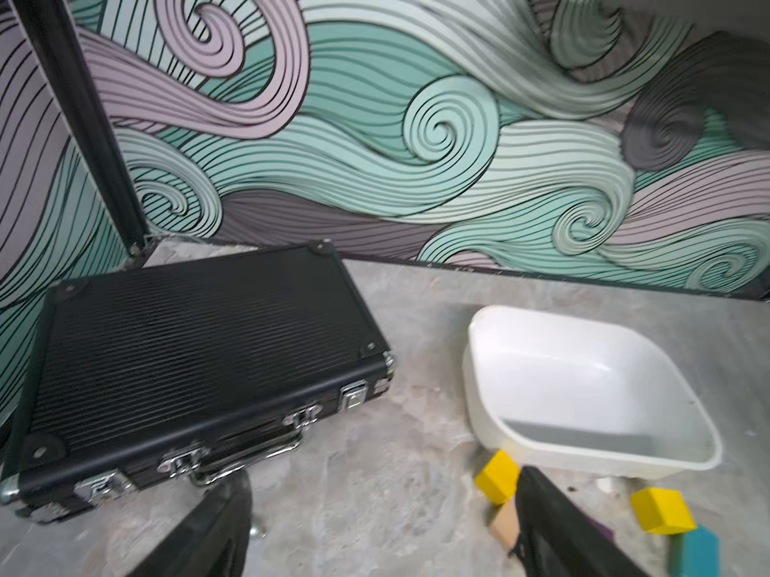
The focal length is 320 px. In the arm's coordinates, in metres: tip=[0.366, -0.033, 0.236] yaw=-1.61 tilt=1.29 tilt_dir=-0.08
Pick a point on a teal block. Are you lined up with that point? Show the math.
Teal block: pixel (695, 545)
Where the gripper would land if lowered vertically: below the image
Offset right in the image ≈ 0.324 m
Offset up in the image ≈ 0.035 m
Image right, in the arm's axes = (cos(yaw), sin(yaw)) = (cos(-1.61), sin(-1.61)) = (-0.039, -0.999)
Image up, in the arm's axes = (-sin(yaw), cos(yaw)) = (0.999, -0.039)
Move = offset right * image right + offset up * image up = 0.324 * (-0.039, -0.999) + 0.035 * (0.999, -0.039) = (0.022, -0.325) m
Target = tip + move = (0.366, -0.033) + (0.022, -0.325) = (0.388, -0.358) m
Length of the move = sqrt(0.022^2 + (-0.325)^2) = 0.326 m
Lined up (within 0.02 m)? 0.326 >= 0.02, so no
